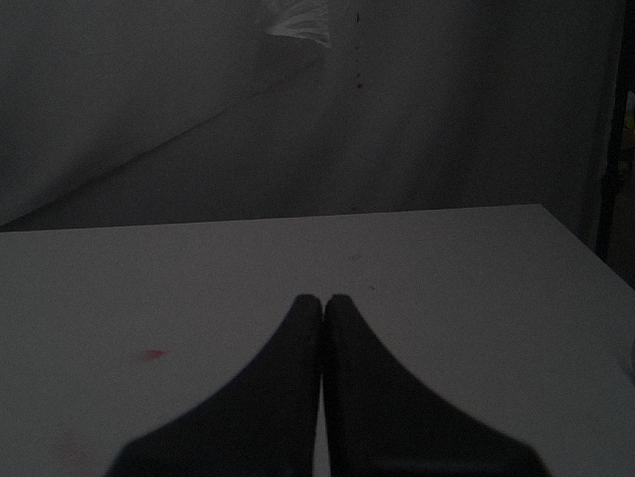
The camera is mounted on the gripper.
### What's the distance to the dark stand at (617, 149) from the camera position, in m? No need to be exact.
0.90

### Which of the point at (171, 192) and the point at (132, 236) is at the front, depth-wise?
point at (132, 236)

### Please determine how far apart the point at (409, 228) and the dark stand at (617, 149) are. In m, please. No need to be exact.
0.53

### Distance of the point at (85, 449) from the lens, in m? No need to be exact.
0.34

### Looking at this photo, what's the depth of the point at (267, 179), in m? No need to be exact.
0.91

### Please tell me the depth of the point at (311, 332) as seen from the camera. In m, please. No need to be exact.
0.09

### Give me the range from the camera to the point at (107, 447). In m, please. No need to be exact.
0.34

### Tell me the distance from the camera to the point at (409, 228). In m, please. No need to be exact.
0.63

